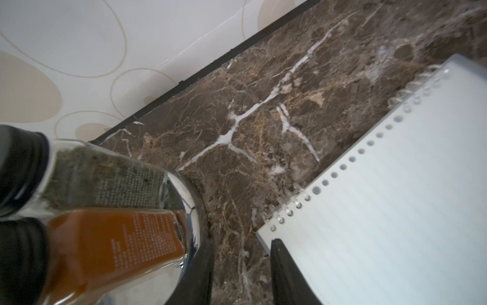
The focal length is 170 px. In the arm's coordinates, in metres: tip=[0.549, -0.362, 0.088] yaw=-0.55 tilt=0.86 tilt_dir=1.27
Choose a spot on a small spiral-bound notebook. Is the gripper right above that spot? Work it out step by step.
Small spiral-bound notebook: pixel (381, 231)
Where the gripper would land: (259, 238)
Gap right in the image ≈ 0.092 m
Gap up in the image ≈ 0.006 m
Image right, in the arm's axes = (cos(yaw), sin(yaw)) = (cos(-0.55), sin(-0.55)) = (0.853, -0.523)
Image up, in the arm's axes = (-sin(yaw), cos(yaw)) = (0.523, 0.853)
Move = gap right × image right + gap up × image up = 0.092 × (0.853, -0.523) + 0.006 × (0.523, 0.853) = (0.082, -0.043) m
Goal = tip + move = (0.549, -0.362) + (0.082, -0.043) = (0.631, -0.405) m
Distance to move = √(0.082² + (-0.043)²) = 0.093 m
Lined up (within 0.02 m)? 0.093 ≥ 0.02, so no
